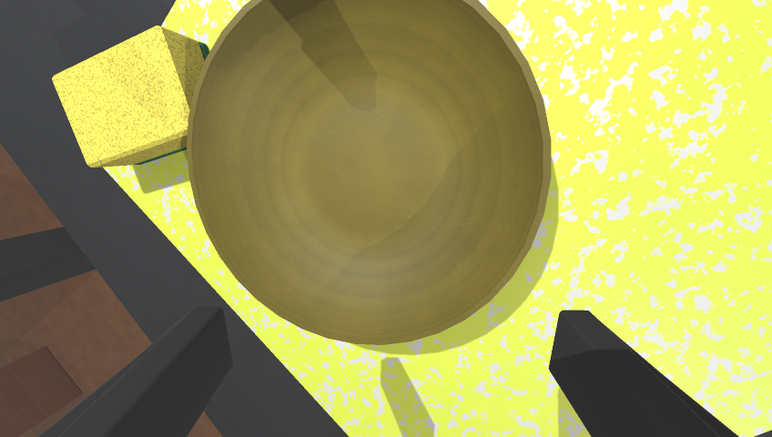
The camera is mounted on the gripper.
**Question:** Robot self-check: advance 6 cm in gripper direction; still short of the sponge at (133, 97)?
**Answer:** yep

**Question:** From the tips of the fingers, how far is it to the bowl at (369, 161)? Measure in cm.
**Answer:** 11.5 cm

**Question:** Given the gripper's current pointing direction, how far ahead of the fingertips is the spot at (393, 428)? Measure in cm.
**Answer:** 9.4 cm

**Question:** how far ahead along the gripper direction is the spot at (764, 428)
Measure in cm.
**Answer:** 5.4 cm

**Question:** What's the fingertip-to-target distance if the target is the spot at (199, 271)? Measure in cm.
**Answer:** 20.2 cm

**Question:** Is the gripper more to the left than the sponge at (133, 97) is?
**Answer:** nope

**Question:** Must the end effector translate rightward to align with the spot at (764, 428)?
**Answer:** yep

